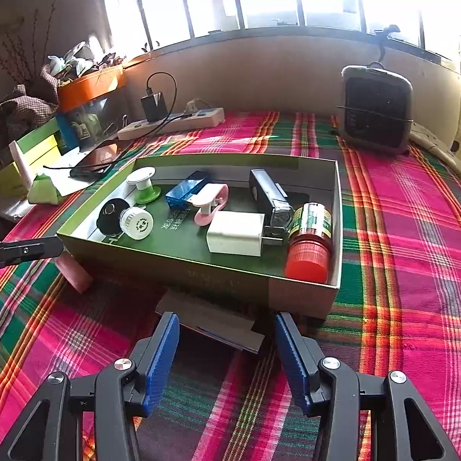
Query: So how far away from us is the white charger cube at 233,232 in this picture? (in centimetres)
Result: About 17.0 centimetres.
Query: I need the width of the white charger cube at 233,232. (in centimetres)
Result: I'd say 4.0 centimetres.
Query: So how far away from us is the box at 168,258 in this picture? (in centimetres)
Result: 14.3 centimetres from the camera.
